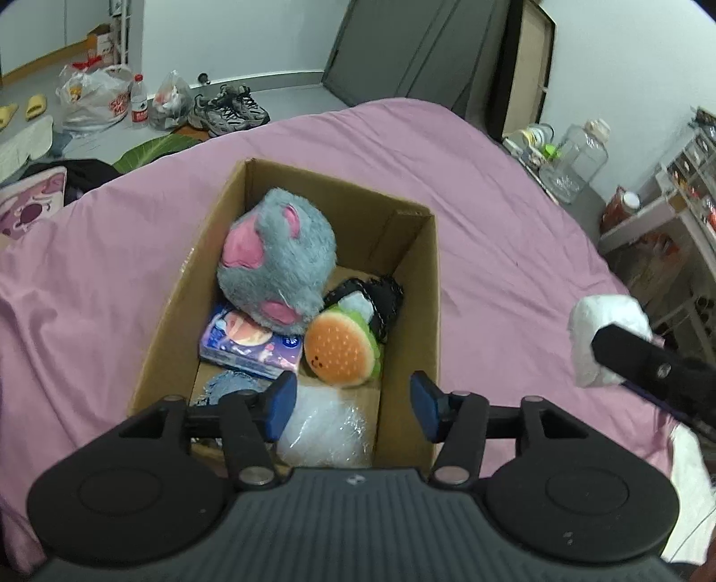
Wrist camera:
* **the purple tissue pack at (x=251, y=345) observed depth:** 21.0cm.
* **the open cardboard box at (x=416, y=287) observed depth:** 22.7cm.
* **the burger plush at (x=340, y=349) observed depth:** 22.1cm.
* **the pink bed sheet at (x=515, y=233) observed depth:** 41.8cm.
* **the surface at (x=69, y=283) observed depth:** 20.5cm.
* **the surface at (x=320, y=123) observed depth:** 40.9cm.
